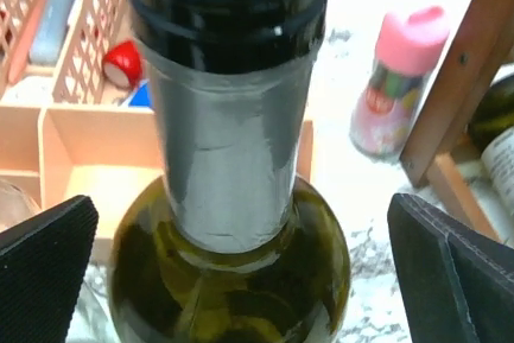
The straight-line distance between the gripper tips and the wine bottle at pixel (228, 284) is 1.2 in.
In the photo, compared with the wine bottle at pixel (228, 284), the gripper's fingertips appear higher.
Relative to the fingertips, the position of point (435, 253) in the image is lower.
